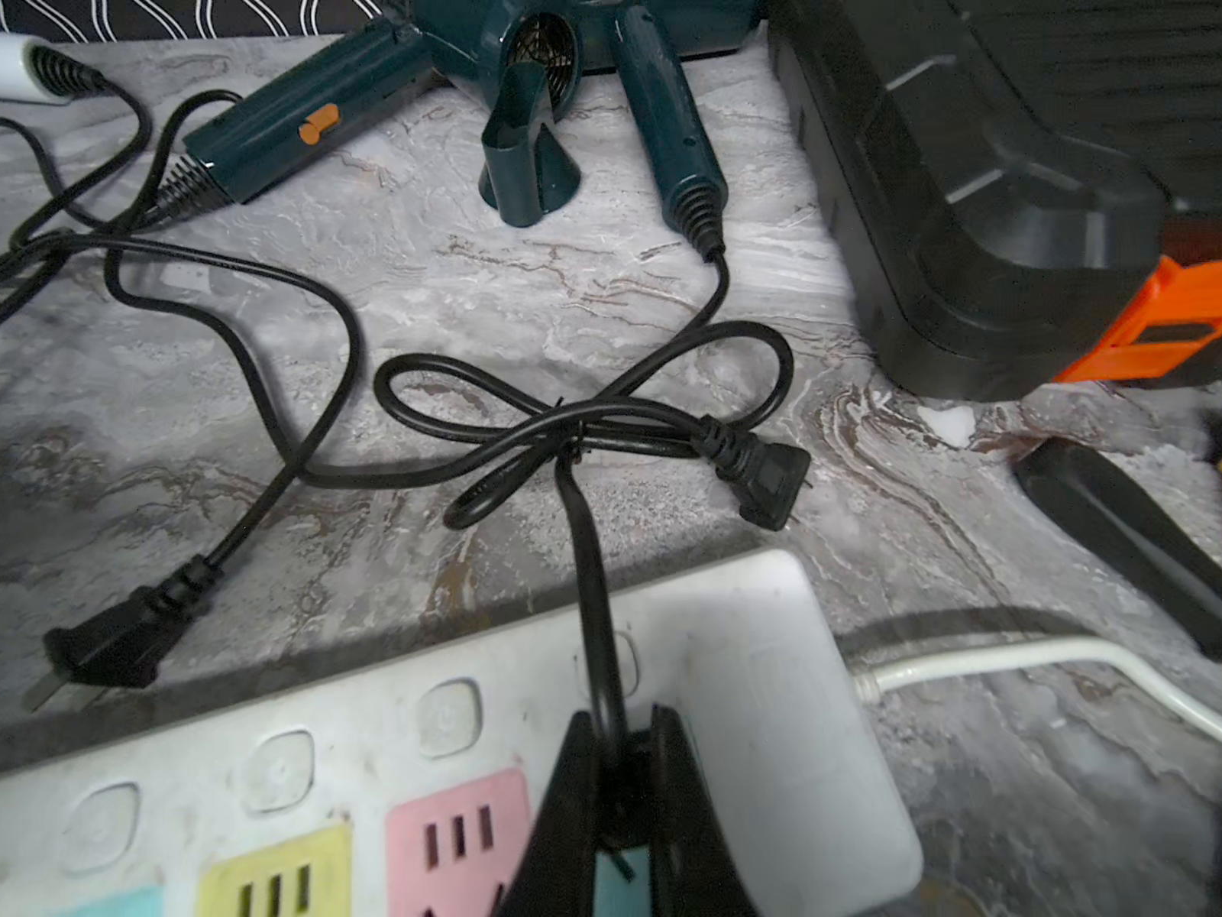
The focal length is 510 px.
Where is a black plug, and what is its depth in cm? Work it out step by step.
Location: (114, 647)
Opposite edges: (107, 608), (146, 685)
Size in pixels = sqrt((146 - 107)^2 + (685 - 608)^2) = 86 px
Physical size ≈ 2.7 cm
Distance = focal length * physical size / size in pixels = 510 * 2.7 / 86 = 16.0 cm
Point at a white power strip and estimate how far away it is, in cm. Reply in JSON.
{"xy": [104, 832], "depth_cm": 11.5}
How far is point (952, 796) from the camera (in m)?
0.143
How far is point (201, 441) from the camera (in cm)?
20.2
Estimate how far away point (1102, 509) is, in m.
0.164
